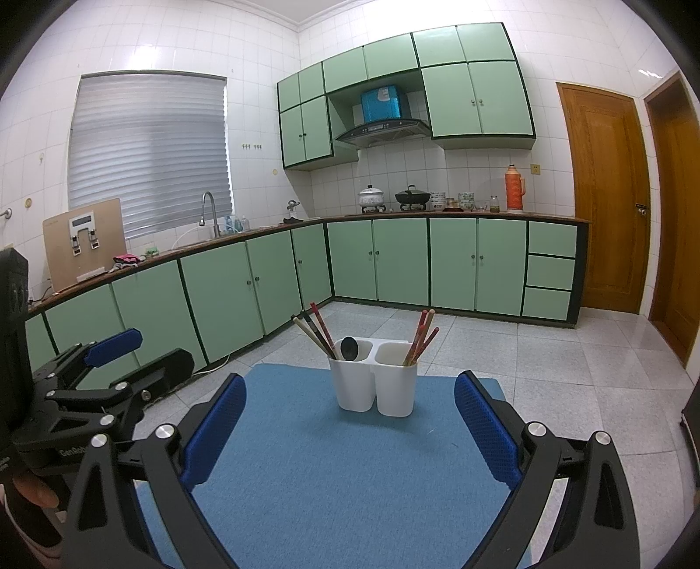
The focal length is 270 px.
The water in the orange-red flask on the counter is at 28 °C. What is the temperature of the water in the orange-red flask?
28 °C
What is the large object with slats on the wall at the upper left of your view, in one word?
Blinds
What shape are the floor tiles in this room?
The floor tiles are four-sided, like squares or rectangles.
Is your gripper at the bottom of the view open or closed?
It is open
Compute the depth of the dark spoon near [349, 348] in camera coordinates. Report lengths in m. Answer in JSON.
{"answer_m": 0.48}
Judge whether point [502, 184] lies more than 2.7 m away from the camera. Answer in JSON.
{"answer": false}
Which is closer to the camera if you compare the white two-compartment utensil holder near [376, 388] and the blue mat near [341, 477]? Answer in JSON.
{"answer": "blue mat"}
